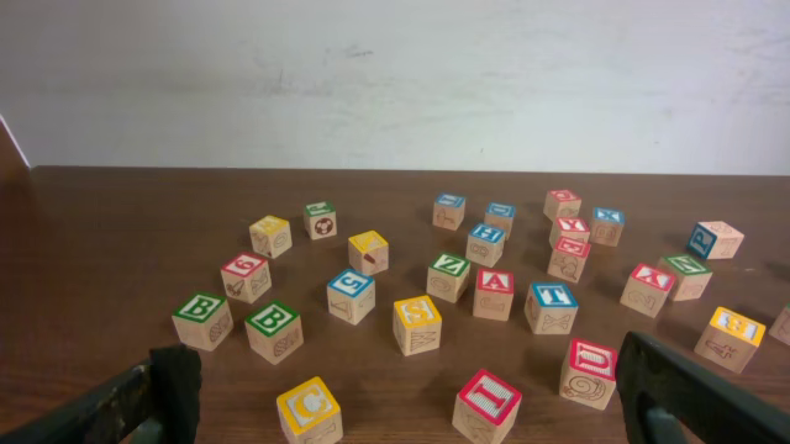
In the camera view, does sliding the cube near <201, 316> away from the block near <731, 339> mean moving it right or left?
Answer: left
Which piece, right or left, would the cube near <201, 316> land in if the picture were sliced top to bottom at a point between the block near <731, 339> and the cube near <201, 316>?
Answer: left
